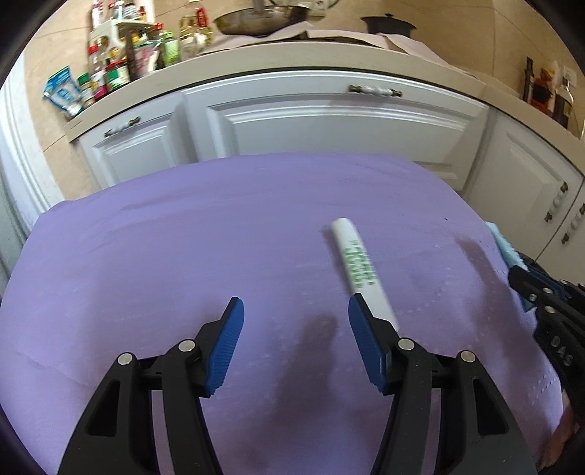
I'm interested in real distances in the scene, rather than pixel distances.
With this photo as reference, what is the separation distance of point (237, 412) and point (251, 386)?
0.061 feet

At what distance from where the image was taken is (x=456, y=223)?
0.605ft

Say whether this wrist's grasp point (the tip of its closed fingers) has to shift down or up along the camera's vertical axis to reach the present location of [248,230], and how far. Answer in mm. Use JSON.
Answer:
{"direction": "up", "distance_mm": 48}

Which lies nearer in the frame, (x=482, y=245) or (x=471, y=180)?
(x=482, y=245)

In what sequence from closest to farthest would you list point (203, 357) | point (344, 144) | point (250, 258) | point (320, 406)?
point (203, 357) → point (320, 406) → point (250, 258) → point (344, 144)

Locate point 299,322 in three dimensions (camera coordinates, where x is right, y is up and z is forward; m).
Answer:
(0.002, -0.047, 0.133)

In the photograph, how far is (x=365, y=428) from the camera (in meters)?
0.086

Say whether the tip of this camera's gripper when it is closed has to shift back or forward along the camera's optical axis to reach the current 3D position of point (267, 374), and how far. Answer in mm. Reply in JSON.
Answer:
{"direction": "back", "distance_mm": 19}

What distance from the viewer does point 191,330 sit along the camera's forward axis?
130mm

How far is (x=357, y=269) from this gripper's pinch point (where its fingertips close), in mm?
49

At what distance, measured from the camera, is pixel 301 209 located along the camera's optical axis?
0.205m

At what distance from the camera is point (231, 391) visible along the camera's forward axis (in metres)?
0.104

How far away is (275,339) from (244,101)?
0.433 metres

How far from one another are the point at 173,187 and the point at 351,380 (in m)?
0.278

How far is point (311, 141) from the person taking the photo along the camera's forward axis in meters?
0.455

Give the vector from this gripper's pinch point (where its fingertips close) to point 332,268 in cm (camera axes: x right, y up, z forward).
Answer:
(2.7, 1.9, 2.9)

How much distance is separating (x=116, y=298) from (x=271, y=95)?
42.2 cm

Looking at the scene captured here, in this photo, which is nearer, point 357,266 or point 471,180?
point 357,266

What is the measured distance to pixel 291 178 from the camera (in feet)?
0.789

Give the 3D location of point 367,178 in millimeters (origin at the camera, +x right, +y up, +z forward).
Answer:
(81, 76, 237)

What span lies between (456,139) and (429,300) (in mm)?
573

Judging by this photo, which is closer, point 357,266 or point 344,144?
point 357,266

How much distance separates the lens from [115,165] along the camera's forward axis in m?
0.449

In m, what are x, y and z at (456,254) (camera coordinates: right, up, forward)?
(0.138, -0.007, 0.158)

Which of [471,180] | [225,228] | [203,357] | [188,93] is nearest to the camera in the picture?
[203,357]

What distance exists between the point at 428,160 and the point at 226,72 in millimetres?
545

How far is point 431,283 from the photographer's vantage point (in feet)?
0.466
